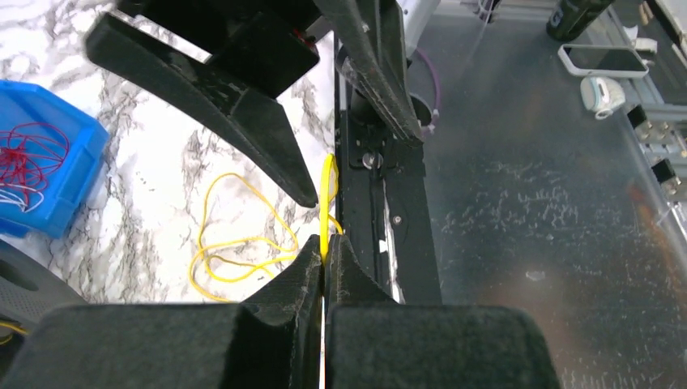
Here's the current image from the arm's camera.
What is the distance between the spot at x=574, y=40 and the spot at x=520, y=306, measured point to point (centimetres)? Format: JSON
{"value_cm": 55.4}
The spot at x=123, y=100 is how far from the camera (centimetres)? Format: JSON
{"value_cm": 53.3}
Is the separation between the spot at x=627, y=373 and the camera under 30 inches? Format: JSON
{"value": true}
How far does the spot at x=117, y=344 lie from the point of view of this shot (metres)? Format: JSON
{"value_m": 0.031}
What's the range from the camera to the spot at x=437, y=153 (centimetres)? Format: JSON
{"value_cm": 53.9}
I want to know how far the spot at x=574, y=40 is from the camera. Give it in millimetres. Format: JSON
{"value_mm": 682}
